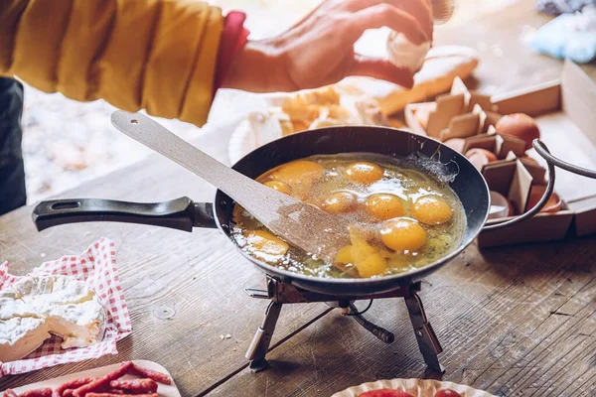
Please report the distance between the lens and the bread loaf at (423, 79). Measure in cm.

113.7 centimeters.

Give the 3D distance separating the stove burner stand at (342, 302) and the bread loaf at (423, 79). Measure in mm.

421 millimeters.

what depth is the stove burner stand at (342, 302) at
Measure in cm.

82.3 centimeters.

